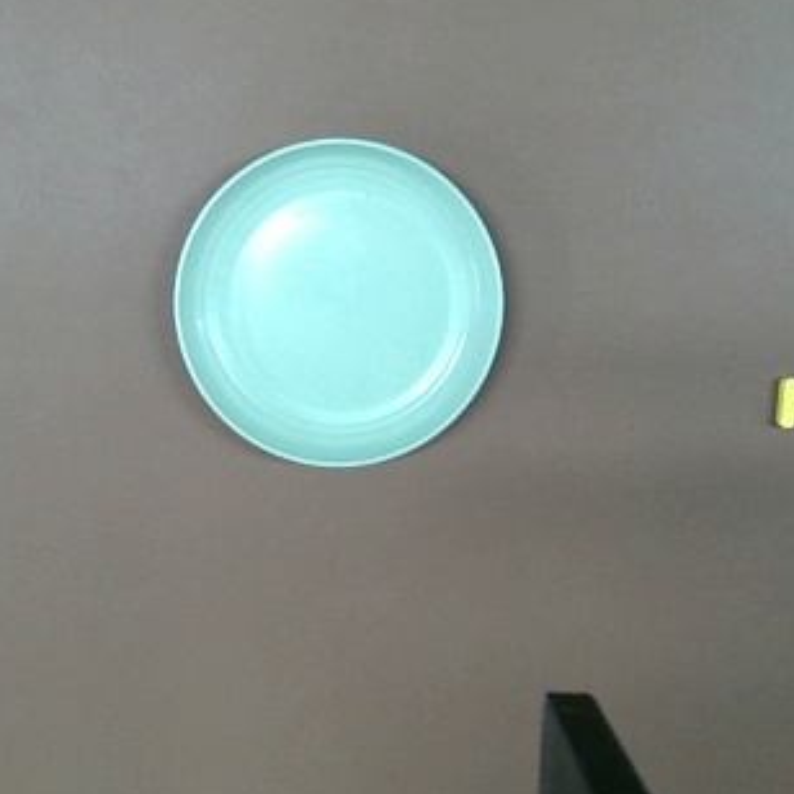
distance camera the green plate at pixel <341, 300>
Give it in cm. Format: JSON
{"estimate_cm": 62.4}
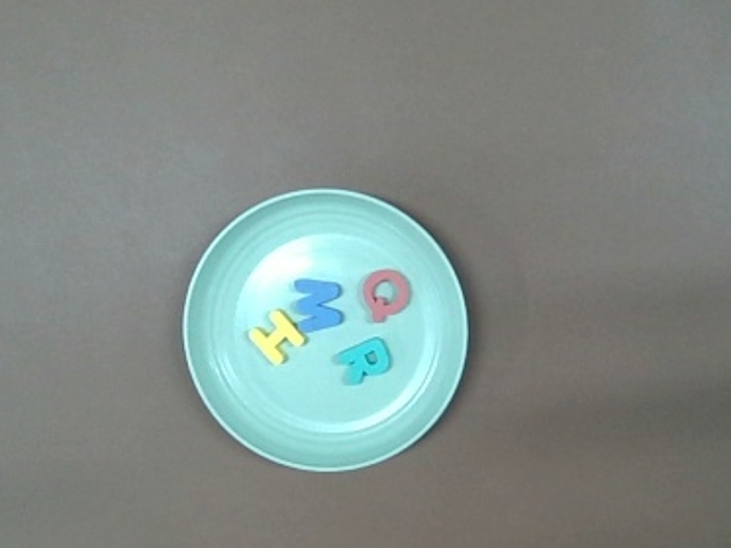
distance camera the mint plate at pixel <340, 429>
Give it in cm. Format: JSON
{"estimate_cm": 55.9}
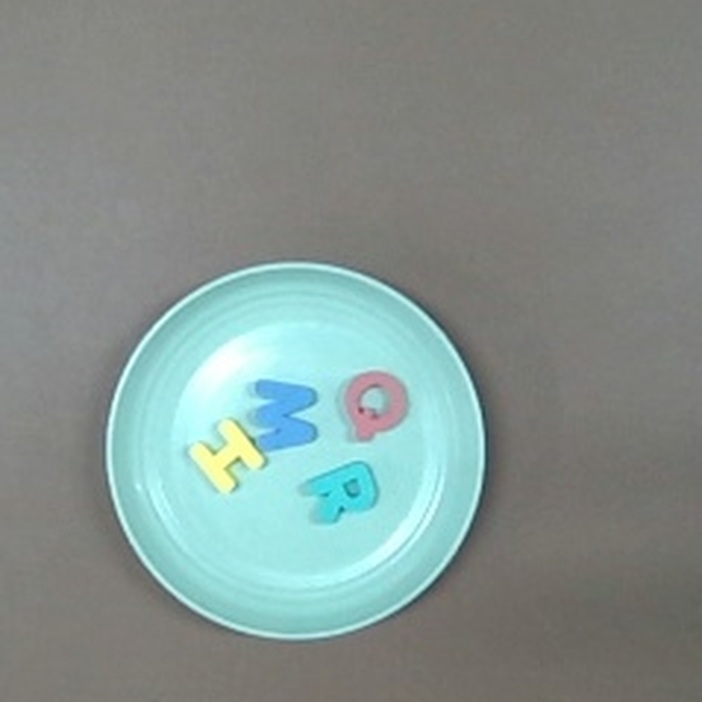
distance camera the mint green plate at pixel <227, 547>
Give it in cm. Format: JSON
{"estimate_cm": 62.4}
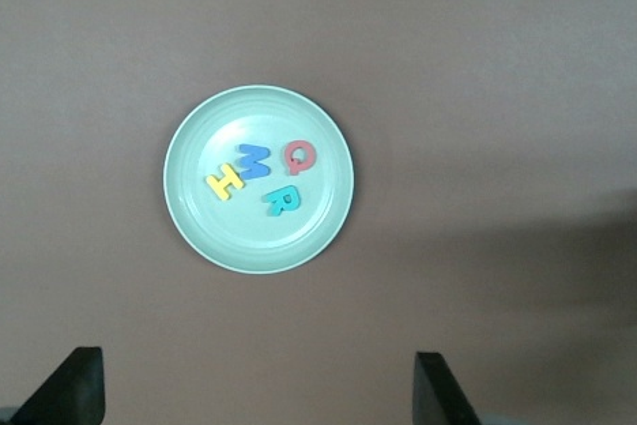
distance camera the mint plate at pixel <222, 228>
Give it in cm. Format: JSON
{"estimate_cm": 57.8}
